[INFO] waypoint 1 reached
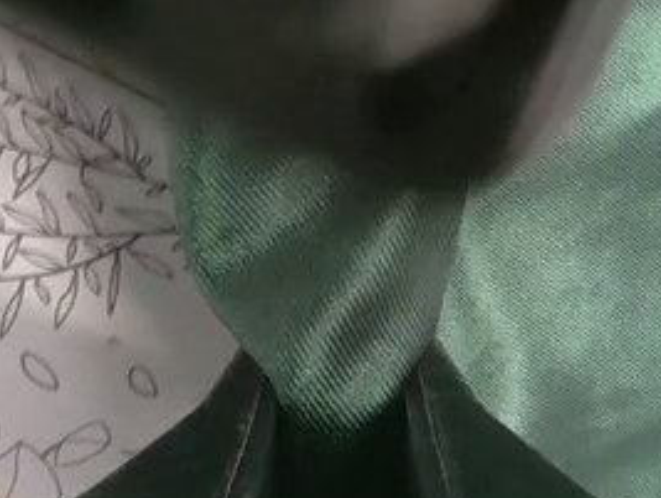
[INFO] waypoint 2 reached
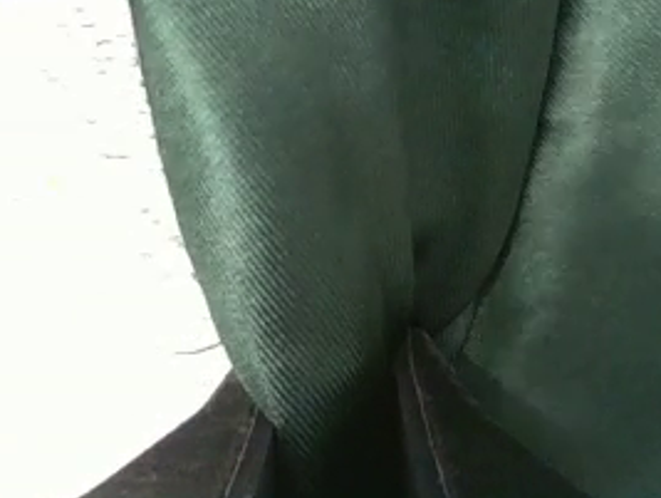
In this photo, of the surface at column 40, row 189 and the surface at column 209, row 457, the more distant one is the surface at column 40, row 189.
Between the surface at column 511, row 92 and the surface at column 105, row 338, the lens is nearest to the surface at column 511, row 92.
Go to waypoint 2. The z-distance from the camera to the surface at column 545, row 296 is 14.0 cm.
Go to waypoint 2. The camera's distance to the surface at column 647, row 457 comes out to 13.7 cm.
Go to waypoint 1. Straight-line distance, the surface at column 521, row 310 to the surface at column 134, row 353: 6.2 cm.
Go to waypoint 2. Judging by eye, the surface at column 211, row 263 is 12.0 cm from the camera.
